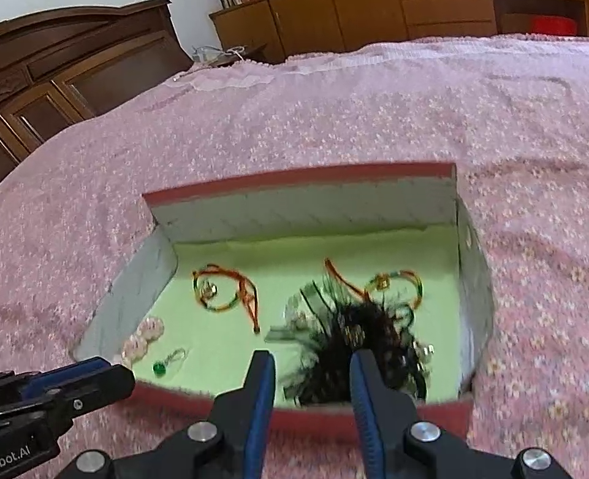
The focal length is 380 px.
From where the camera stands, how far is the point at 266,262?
32.4 cm

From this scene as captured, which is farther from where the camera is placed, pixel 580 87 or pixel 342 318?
pixel 580 87

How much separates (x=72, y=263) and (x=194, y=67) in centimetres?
114.4

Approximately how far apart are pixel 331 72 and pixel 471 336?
0.85m

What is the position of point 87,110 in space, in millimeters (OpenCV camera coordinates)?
(-724, -461, 1128)

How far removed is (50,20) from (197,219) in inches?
52.27

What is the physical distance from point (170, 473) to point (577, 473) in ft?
0.61

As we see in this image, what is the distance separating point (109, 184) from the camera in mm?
597

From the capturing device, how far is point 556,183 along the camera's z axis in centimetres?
28.5

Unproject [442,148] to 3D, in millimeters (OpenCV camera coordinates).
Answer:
(158, -101, 379)

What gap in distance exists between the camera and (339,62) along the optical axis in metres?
0.98

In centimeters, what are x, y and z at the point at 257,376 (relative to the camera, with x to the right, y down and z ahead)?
(-1.1, 3.9, 10.3)

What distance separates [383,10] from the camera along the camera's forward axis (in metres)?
1.72

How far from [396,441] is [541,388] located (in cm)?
15.0

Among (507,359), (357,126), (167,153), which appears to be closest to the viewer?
(507,359)

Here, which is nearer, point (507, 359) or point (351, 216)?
point (507, 359)

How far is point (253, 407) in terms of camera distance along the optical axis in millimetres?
89

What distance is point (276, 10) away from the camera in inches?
73.96

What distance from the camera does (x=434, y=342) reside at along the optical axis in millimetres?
218

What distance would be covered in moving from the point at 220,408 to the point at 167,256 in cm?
29.1

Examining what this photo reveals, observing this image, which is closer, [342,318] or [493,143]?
[342,318]

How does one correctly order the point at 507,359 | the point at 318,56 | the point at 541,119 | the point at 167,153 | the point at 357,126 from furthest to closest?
the point at 318,56, the point at 167,153, the point at 357,126, the point at 541,119, the point at 507,359

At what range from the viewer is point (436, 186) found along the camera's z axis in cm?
24.3
